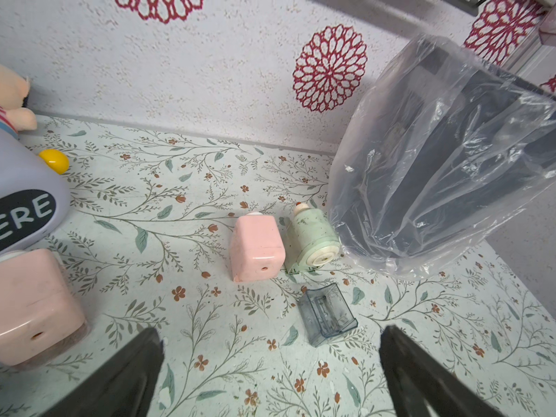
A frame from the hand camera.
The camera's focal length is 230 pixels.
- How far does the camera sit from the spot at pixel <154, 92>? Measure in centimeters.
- 45.4 cm.
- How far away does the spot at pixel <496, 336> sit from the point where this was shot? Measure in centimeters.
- 39.0 cm.
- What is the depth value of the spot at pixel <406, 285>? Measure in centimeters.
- 40.0 cm.
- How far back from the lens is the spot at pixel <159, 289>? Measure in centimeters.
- 28.4 cm.
